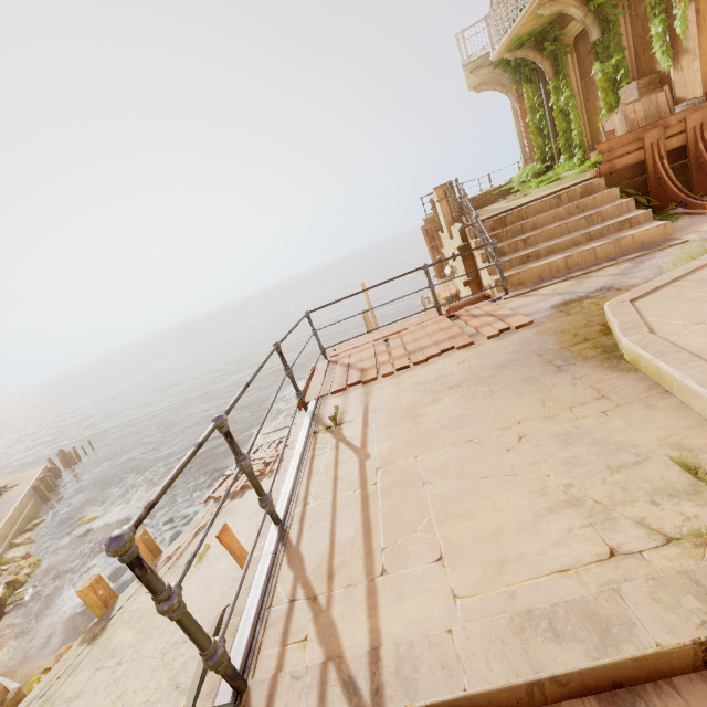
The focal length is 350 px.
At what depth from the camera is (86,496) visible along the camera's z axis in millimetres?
25031

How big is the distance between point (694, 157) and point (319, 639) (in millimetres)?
9953

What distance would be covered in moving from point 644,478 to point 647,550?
0.47m

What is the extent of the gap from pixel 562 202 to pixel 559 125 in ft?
23.9

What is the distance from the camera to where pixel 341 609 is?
1.89 metres

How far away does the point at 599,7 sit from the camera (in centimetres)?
906

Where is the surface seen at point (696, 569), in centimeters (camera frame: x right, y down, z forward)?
(141, 89, 146)

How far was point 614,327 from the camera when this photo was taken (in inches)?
127

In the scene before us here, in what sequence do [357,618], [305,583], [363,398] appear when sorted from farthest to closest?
1. [363,398]
2. [305,583]
3. [357,618]

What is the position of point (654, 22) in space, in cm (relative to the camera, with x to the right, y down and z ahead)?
(663, -729, 779)

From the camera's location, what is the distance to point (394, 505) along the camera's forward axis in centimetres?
246

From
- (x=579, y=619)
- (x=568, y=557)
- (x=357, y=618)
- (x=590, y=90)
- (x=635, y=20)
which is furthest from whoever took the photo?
(x=590, y=90)

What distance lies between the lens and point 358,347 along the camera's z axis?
6.44m

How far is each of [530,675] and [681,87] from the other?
38.9ft

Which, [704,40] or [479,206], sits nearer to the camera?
[704,40]

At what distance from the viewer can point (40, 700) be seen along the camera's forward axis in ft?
22.2

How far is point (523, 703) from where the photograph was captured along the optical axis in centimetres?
137

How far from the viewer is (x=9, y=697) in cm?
691

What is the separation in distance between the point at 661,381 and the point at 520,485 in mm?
1347

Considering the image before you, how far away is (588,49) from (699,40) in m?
4.08

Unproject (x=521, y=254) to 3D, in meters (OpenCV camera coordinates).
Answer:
(3.09, -1.81, 6.49)

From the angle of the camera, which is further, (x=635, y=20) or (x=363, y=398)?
(x=635, y=20)

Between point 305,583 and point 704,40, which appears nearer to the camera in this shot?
point 305,583
